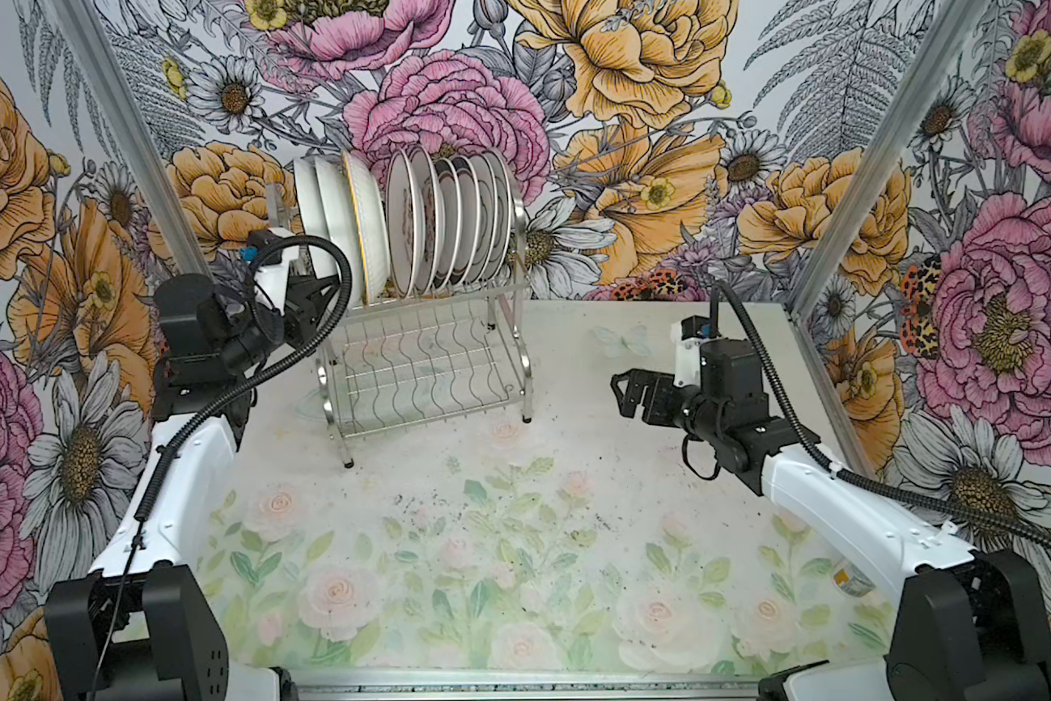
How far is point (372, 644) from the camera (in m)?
0.833
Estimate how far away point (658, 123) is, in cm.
98.4
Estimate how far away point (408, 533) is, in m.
0.934
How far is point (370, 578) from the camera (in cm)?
89.3
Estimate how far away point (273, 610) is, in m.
0.859
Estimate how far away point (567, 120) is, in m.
0.982
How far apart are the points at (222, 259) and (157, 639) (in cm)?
90.2
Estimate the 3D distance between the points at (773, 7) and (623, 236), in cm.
41.8
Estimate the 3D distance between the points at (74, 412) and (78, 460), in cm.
6.9
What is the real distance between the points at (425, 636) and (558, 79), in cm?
83.1
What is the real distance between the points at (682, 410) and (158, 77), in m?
0.892
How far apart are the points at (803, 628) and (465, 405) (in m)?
0.586
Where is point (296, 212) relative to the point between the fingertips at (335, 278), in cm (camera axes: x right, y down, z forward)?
-3.0, -6.7, -6.2
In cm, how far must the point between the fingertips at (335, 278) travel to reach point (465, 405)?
34.6
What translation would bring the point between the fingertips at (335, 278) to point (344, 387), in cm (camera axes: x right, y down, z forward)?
-5.9, 14.9, 30.9
